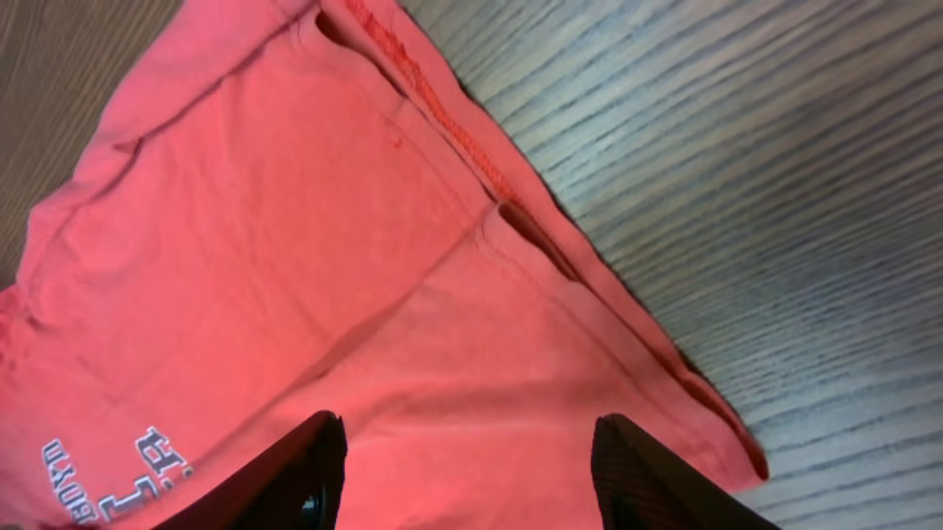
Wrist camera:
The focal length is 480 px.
[INFO] the fabric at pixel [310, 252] L/R of the fingertips: left
[INFO] fingers to the fabric forward along the gripper's axis: 16.0 cm
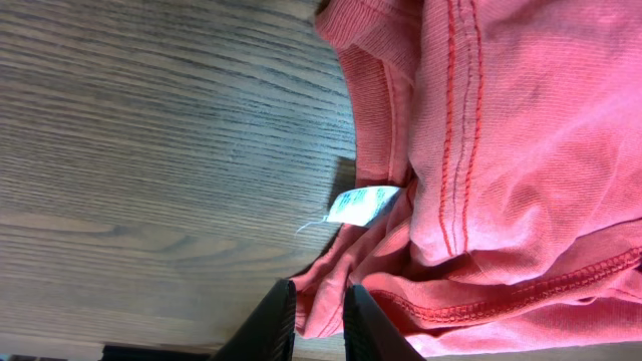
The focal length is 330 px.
[INFO] the small white tag L/R of the fingertips: right
[INFO] fingers to the small white tag forward along the gripper's axis: 6.2 cm
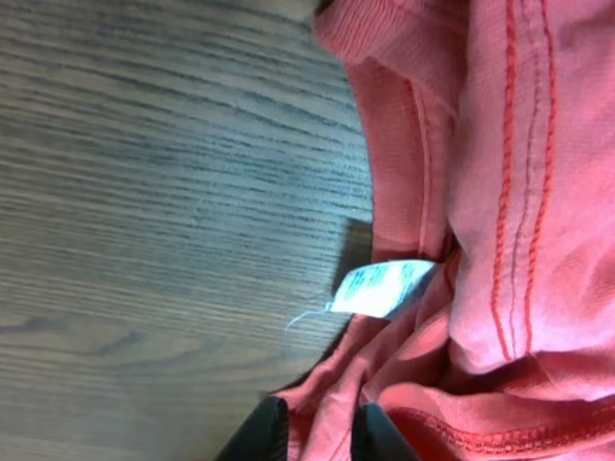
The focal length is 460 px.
[INFO] the small white tag L/R of the fingertips: right
[INFO] fingers to the fabric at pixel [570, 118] forward along the gripper's axis: 2.2 cm
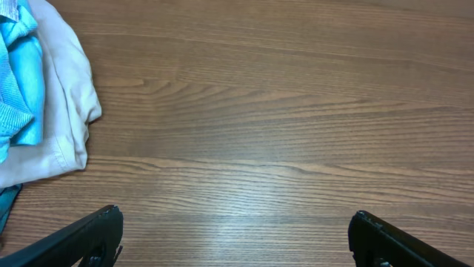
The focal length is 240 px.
[INFO] the fabric at pixel [35, 162] L/R of the fingertips: left
[INFO] fingers to the fabric at pixel [35, 162] forward along the gripper's axis: 14.2 cm
